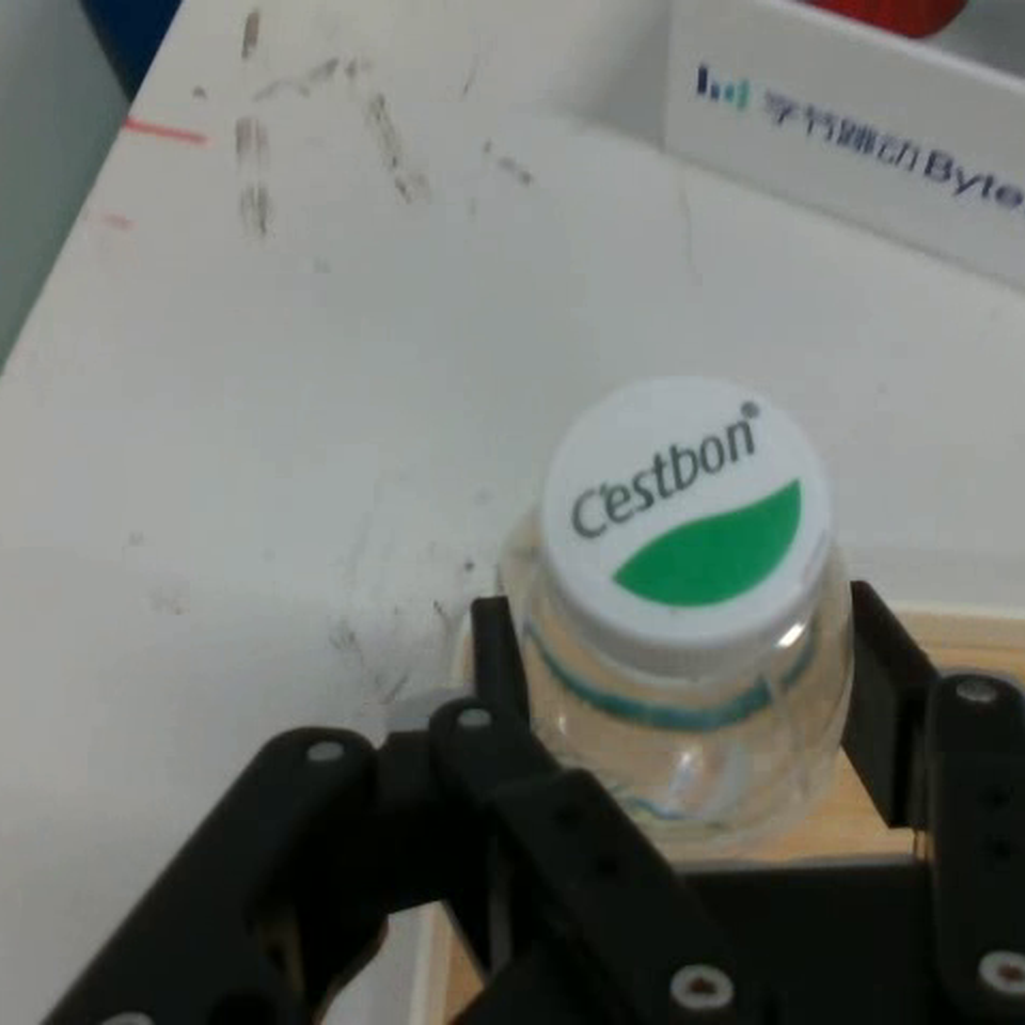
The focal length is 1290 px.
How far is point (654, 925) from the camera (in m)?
0.10
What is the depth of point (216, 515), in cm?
41.3
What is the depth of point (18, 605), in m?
0.41
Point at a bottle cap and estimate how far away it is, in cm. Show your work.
Position in the image: (684, 507)
Endpoints: (686, 379), (686, 673)
Apparent size = 673 - 379 = 294 px
Actual size ~ 3.7 cm
Depth = focal length * actual size / apparent size = 1290 * 3.7 / 294 = 16.2 cm
